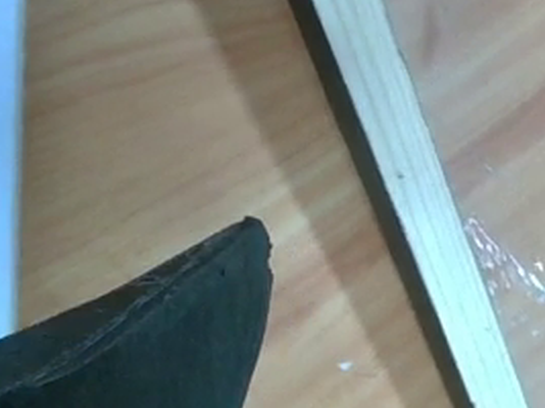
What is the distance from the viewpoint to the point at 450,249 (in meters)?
0.217

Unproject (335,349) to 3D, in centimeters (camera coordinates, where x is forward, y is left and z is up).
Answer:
(26.4, -1.9, -4.2)

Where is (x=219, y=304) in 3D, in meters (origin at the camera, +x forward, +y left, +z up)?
(0.133, 0.007, -0.014)

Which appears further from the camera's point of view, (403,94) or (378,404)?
(378,404)

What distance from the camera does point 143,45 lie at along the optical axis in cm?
23.1

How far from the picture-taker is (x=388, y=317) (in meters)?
0.267

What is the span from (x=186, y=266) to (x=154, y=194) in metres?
0.113

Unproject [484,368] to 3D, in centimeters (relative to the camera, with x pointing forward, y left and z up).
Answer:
(23.5, -5.6, -4.5)

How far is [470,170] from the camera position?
263 millimetres

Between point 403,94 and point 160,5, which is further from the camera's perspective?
point 160,5

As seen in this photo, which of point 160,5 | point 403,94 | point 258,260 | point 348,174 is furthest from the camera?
point 348,174

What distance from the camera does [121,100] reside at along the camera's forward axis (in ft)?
0.764

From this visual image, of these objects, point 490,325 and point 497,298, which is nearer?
point 490,325

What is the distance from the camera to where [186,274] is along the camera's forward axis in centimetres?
12.4

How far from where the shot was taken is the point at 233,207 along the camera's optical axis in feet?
0.809

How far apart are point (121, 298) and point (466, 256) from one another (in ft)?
0.399

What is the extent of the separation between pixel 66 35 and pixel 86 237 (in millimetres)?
50

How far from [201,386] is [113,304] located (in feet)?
0.065

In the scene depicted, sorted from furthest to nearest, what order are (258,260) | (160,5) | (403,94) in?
1. (160,5)
2. (403,94)
3. (258,260)

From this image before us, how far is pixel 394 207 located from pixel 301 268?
0.052 metres

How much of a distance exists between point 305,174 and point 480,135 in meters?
0.055

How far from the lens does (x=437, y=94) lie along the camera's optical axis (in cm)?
25.4

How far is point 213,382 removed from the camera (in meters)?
0.132
